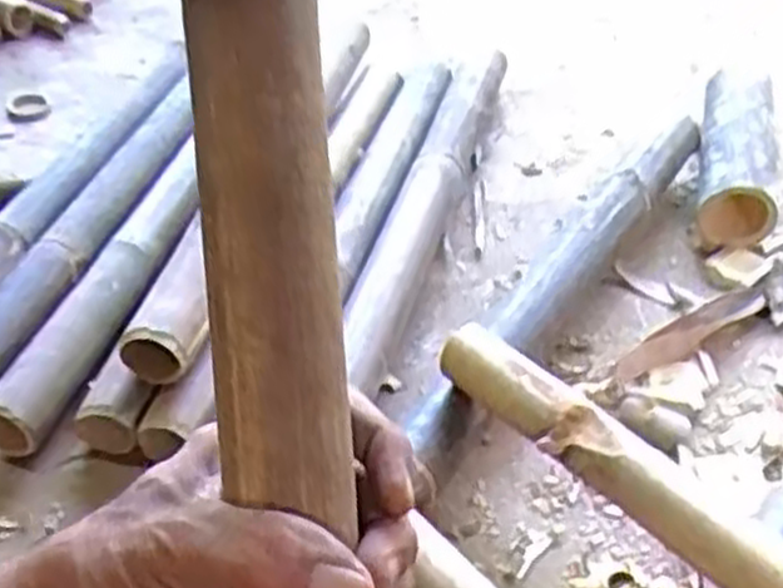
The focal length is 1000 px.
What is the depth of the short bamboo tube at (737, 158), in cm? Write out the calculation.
Edges: (738, 66), (734, 248)
True size ≈ 19.3 cm
Size in pixels = √((738 − 734)² + (248 − 66)²) = 182 px
Distance from the camera = focal length × true size / size in pixels = 1000 × 19.3 / 182 = 106.0 cm
